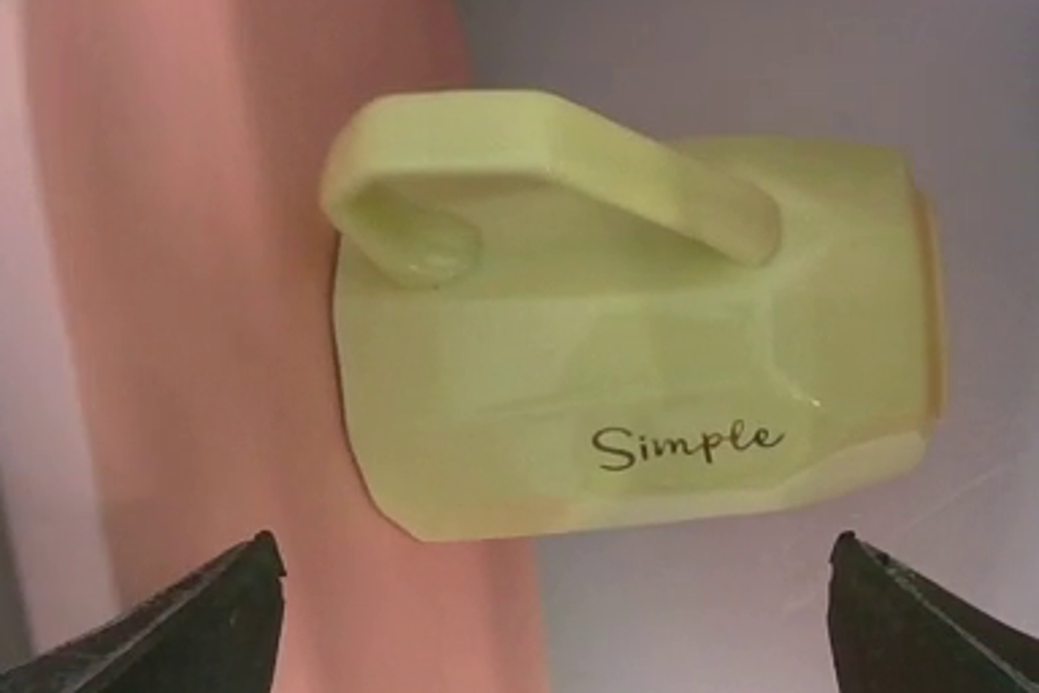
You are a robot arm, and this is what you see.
Q: I'm curious how long the mug is. (Unit: inches) Digits only.
A: 4.4
Q: How far does the mug lie from the point of view of this shot? (Unit: inches) Digits only.
A: 7.5
